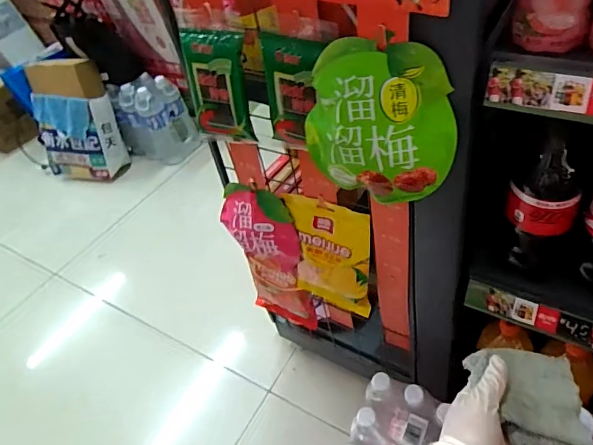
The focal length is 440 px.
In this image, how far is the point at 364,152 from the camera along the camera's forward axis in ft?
1.425

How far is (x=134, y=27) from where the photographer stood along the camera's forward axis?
1536 millimetres

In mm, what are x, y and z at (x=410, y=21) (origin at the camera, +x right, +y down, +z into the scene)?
(99, -175, 353)

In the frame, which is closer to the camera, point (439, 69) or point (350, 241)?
point (439, 69)

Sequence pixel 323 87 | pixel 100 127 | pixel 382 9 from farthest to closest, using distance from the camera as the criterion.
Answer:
pixel 100 127 → pixel 323 87 → pixel 382 9

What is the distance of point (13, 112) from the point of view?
6.360 feet

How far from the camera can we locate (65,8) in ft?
5.029

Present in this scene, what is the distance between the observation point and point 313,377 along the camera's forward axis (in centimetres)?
106.8

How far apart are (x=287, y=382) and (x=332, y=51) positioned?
82.2cm

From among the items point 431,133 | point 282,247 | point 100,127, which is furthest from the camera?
point 100,127

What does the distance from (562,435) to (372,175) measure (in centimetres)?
29.7

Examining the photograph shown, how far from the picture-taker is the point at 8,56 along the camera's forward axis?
2.027m

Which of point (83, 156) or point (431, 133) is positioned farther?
point (83, 156)

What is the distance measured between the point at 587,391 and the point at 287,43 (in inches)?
25.48

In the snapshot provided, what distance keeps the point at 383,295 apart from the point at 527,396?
302 millimetres

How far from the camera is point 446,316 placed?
2.145ft

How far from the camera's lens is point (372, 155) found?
43.1cm

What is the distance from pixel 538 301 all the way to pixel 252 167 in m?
0.427

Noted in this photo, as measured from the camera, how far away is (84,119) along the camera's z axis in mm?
1643

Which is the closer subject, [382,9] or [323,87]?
[382,9]

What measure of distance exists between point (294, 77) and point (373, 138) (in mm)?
115

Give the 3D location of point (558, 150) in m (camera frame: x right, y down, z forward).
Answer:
(0.279, -0.075, 0.428)

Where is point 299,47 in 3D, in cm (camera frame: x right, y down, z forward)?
(0.4, -18.4, 44.8)
